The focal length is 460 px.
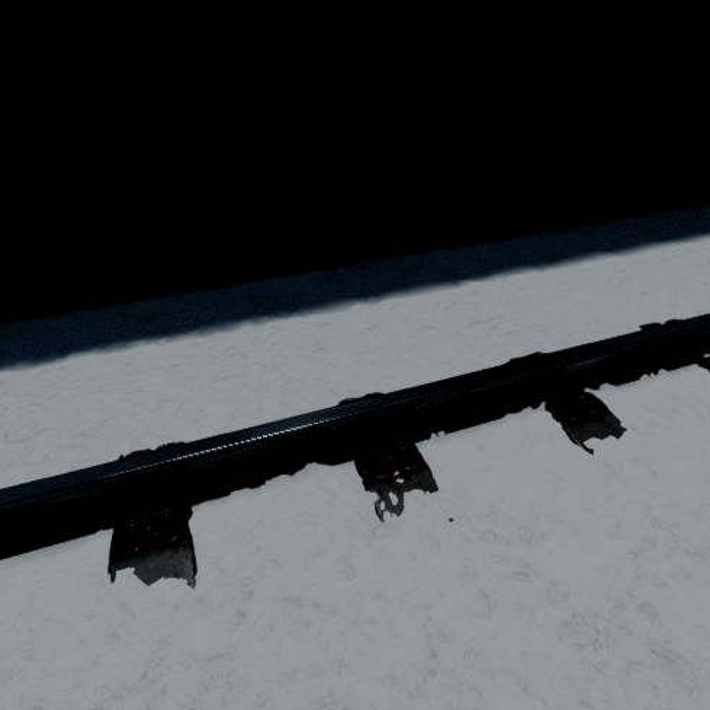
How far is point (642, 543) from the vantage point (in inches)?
59.8

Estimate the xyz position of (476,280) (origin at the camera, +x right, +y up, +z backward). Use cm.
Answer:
(83, 51, -316)

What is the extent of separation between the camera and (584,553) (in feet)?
4.90

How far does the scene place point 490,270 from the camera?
3.28 m

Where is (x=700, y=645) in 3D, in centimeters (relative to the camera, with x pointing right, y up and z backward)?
(93, -78, -131)

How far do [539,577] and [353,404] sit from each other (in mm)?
798

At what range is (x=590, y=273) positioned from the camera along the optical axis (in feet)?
10.4

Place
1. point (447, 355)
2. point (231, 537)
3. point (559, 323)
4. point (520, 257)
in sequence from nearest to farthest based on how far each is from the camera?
point (231, 537) → point (447, 355) → point (559, 323) → point (520, 257)

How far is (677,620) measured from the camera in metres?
1.36

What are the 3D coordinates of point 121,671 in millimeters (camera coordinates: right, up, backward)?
(-619, -833, -1259)

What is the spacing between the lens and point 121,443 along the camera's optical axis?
6.05 feet

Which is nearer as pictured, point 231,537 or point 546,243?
point 231,537

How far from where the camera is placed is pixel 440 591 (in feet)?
4.67

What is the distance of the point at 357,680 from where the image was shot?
48.3 inches

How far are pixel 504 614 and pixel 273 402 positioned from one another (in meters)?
1.15

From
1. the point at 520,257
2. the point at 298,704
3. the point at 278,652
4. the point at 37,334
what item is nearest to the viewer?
the point at 298,704

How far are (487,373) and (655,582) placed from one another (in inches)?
32.9

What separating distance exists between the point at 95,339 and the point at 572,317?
2.71 meters

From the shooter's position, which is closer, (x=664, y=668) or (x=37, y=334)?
(x=664, y=668)

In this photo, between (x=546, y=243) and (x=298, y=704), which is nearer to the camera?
(x=298, y=704)

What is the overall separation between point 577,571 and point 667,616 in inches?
9.6

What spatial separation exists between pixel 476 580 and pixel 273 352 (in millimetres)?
1415

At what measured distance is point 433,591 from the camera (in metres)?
1.42
